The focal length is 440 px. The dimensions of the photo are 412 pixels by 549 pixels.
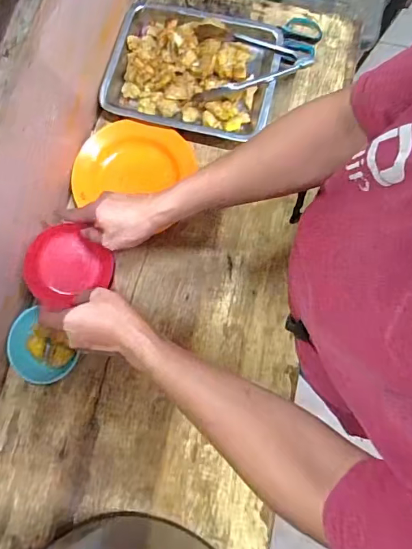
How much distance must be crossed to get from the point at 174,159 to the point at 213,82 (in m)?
0.162

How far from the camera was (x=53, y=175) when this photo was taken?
640mm

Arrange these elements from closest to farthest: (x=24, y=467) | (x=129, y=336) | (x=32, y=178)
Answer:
(x=129, y=336) → (x=32, y=178) → (x=24, y=467)

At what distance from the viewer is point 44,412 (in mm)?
721

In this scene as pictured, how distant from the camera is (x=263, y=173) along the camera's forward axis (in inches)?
19.27

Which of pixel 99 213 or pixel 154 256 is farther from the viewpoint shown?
pixel 154 256

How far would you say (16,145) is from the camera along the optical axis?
0.515 metres

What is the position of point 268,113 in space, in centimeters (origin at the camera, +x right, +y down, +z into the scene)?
(10.7, -28.1, 74.4)

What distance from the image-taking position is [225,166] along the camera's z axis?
497mm

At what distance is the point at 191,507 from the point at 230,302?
0.296 metres

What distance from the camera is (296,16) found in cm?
82.5

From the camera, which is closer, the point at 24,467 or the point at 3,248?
the point at 3,248

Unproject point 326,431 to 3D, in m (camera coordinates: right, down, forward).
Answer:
(0.106, 0.136, 0.451)

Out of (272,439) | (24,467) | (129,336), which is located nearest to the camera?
(272,439)

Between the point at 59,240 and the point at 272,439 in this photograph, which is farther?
the point at 59,240

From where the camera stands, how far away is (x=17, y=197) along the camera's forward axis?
56.0 cm

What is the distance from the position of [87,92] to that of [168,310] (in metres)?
0.418

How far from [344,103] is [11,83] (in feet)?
1.195

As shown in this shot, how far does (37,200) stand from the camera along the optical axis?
24.20 inches

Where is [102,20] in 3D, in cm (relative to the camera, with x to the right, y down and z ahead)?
(-19.5, -48.0, 75.1)

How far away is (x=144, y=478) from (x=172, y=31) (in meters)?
0.760

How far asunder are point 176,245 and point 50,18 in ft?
1.327

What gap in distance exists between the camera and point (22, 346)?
0.689 m
